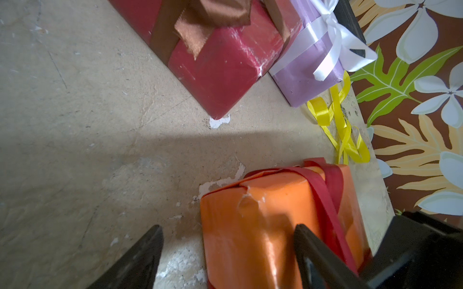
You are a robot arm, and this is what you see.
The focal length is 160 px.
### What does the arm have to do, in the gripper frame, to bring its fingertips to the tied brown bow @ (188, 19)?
Left 2.6 centimeters, up 10.7 centimeters, forward 6.1 centimeters.

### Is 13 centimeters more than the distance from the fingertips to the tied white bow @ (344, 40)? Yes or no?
No.

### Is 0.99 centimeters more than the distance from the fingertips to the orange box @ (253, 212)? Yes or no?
No.

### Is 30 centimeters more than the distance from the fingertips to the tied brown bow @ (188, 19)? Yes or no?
Yes.

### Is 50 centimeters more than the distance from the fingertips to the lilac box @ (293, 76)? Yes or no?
Yes.

